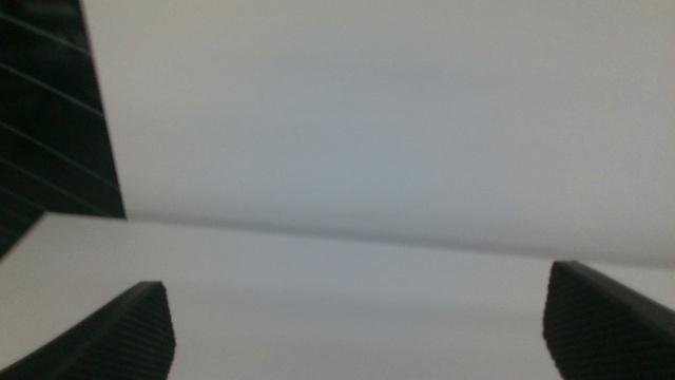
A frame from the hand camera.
### Please estimate how far pixel 474,189 lies from pixel 520,244.
[A] 12.2 cm
[B] 26.5 cm
A

### If I'm looking through this camera, how far away is pixel 520,244?
[A] 70.8 cm
[B] 35.3 cm
[C] 141.8 cm
A

### how far away is pixel 483,280 from the camera in this shot
[A] 62.3 cm
[B] 114.6 cm
A

### whether pixel 321,91 is farther from the viewer than pixel 536,238
[A] Yes
[B] No
B

### Taking depth into account, what's the distance between pixel 483,280 and pixel 582,155?
[A] 44.6 cm
[B] 94.3 cm
[C] 21.1 cm
C

